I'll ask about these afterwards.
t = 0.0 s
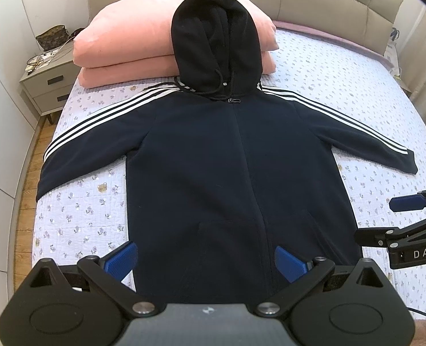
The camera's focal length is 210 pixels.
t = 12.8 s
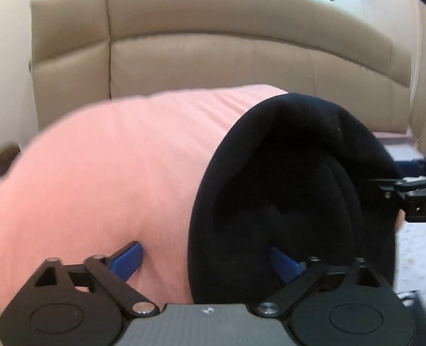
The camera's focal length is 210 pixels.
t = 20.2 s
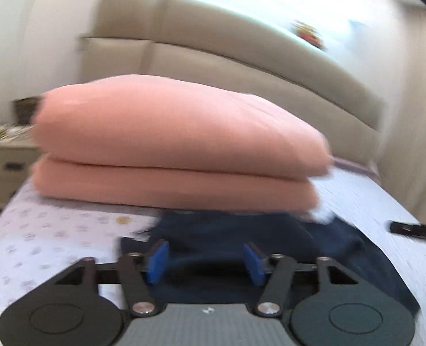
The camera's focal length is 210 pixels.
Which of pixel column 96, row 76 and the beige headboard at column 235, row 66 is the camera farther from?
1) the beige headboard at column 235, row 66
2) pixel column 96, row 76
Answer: 1
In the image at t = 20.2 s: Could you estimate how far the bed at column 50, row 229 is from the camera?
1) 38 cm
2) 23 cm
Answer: 2
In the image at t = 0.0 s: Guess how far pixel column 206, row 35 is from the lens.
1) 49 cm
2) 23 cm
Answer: 1
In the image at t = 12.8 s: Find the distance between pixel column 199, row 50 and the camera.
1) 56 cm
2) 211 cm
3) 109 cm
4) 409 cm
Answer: 1
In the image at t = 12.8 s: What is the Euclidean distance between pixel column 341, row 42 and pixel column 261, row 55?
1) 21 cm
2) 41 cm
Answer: 2
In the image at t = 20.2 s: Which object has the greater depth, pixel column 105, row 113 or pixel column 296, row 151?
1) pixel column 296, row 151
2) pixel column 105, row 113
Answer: 1
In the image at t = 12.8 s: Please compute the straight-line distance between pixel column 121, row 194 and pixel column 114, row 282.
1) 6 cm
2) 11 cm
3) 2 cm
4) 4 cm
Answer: 2
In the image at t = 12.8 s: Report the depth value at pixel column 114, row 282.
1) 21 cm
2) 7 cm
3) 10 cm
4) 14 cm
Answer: 2
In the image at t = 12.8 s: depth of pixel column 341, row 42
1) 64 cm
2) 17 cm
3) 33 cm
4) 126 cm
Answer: 1
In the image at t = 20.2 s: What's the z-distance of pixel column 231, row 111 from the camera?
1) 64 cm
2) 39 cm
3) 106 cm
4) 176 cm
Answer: 2
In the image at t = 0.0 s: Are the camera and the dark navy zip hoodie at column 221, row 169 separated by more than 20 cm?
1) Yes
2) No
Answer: 1
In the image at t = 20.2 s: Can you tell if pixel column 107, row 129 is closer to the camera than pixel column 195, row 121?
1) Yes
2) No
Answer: 1
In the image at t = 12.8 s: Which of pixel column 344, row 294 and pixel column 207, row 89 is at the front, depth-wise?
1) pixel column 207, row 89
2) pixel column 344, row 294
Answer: 2
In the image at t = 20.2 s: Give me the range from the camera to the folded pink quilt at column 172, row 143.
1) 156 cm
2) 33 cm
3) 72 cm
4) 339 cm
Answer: 2
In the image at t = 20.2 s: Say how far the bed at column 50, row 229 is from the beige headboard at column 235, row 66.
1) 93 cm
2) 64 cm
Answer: 1
